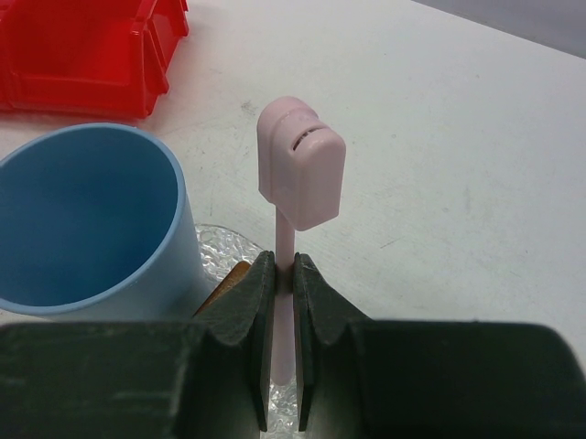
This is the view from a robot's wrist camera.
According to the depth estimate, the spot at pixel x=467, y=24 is 0.42 m from the camera.
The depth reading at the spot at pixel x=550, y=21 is 0.42 m.
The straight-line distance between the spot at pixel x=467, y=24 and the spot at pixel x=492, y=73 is 0.08 m.
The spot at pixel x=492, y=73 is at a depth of 0.38 m.
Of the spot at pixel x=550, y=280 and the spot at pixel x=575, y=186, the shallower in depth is the spot at pixel x=550, y=280.
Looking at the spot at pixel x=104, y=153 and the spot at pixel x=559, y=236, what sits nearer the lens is the spot at pixel x=104, y=153.
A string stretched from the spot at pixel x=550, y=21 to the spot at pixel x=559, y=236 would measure 0.29 m.
